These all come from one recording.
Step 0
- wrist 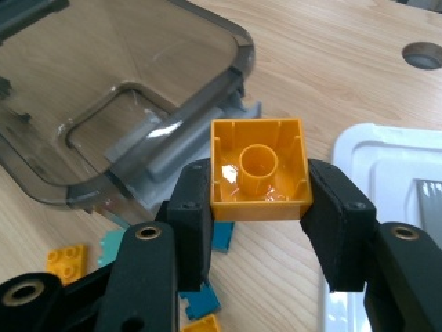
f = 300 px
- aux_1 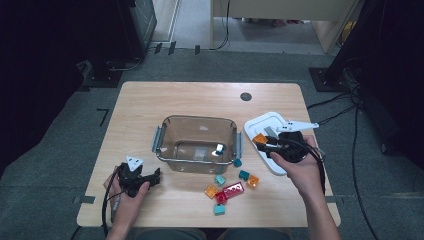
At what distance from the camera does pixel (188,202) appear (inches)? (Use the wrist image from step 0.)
3.0
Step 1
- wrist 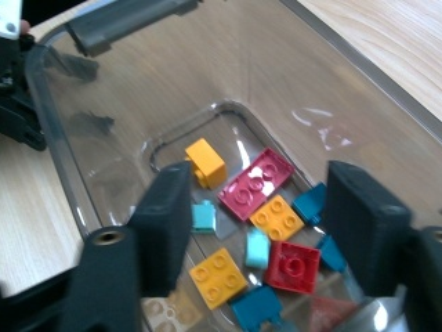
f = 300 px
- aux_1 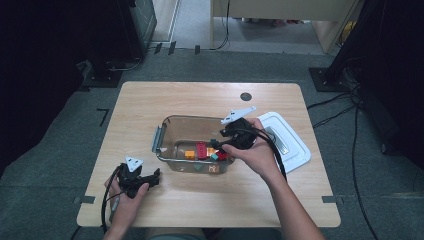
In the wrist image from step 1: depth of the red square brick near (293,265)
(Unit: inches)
8.4
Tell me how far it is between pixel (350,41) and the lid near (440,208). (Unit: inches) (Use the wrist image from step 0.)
9.0
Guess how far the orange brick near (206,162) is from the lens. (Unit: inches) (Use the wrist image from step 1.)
9.6
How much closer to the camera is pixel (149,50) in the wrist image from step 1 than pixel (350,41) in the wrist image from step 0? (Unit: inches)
4.7
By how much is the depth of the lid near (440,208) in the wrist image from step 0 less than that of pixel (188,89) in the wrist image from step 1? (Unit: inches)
2.4
